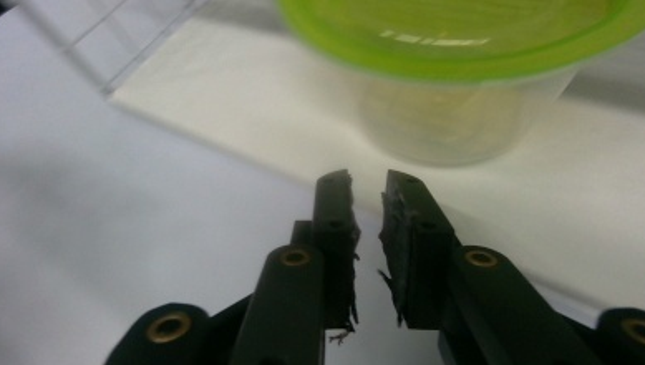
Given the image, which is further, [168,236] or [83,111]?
[83,111]

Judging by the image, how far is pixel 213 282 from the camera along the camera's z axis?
0.151 m

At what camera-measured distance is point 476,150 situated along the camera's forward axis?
0.466 ft

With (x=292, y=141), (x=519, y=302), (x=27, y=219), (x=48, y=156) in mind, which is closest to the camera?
(x=519, y=302)

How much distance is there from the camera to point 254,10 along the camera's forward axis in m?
0.224

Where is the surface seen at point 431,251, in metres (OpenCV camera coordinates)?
(0.023, 0.015, 0.076)

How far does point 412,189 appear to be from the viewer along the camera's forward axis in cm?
9.4

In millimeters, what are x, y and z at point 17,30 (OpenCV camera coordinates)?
(-250, -124, 301)

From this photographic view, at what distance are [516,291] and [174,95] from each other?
0.619 feet

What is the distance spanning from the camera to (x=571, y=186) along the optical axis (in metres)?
0.127

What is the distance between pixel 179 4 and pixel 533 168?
0.867ft

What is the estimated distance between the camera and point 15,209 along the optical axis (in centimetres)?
19.5

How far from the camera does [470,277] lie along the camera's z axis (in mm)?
66

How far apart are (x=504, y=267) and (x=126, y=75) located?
0.224m

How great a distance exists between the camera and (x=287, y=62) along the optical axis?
0.192 meters

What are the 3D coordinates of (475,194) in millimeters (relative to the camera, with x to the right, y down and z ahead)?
(57, 5, 133)

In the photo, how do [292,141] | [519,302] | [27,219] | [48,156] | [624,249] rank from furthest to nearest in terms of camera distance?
[48,156] → [27,219] → [292,141] → [624,249] → [519,302]

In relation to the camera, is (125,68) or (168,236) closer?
(168,236)

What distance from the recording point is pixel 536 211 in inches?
4.92

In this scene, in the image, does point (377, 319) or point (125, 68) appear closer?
point (377, 319)

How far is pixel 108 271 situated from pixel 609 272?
19.5 cm

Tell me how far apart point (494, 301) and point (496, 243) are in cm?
7.0
